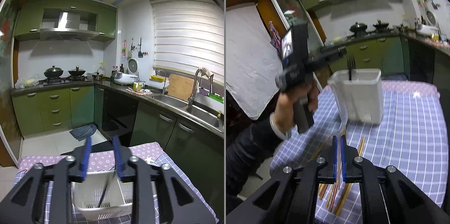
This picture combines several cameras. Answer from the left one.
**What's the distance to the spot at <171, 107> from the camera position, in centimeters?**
Roughly 73.5 centimeters.

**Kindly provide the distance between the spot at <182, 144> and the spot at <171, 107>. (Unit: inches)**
Around 11.5 inches, point to point.

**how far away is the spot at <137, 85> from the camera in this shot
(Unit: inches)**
Looks like 41.3 inches.

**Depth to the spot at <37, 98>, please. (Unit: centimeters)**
About 115.9 centimeters from the camera.

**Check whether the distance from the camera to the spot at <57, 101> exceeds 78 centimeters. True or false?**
true

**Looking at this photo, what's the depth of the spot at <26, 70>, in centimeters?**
Somewhere near 127.4 centimeters.

